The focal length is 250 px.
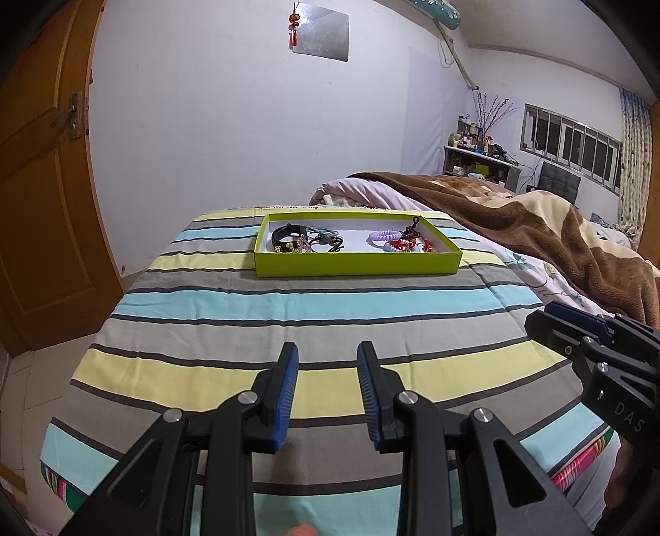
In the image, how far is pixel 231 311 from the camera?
9.89 inches

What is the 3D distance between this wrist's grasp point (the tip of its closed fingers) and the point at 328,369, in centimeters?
7.9

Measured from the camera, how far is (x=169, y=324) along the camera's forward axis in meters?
0.227

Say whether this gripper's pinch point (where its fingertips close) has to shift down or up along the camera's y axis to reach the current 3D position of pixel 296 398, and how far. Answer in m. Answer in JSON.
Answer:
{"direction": "down", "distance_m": 0.052}

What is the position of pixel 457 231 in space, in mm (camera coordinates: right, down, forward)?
(271, -109, 472)

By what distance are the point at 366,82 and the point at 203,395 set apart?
72.45 inches

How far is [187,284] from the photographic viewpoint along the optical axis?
0.285m

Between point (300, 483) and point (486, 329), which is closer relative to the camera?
point (300, 483)

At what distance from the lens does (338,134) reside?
4.586 feet

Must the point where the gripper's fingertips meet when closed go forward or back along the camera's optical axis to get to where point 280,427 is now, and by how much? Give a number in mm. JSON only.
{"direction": "back", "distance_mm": 60}

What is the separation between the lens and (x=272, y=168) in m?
1.301

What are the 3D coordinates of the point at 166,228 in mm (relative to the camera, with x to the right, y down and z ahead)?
(-833, -284, 1110)

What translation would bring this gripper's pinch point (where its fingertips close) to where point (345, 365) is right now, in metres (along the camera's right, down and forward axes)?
(0.016, 0.034, 0.074)

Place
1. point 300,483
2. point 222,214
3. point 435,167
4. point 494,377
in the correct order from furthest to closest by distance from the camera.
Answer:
point 435,167 → point 222,214 → point 494,377 → point 300,483

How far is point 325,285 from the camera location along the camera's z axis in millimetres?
297

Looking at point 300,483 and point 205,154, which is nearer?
point 300,483

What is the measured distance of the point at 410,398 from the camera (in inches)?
2.99

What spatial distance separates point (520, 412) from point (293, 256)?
11.36 inches

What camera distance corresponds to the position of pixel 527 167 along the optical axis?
169.5cm

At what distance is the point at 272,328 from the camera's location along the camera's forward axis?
9.28 inches

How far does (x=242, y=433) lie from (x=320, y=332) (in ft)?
0.571

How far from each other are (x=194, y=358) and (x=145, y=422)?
76mm

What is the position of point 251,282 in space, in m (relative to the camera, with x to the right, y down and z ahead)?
(-0.091, -0.001, 0.297)

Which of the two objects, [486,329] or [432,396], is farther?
[486,329]

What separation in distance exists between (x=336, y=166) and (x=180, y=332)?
1.543 m

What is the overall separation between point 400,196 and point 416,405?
71.1 centimetres

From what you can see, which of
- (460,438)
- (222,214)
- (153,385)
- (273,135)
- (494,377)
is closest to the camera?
(460,438)
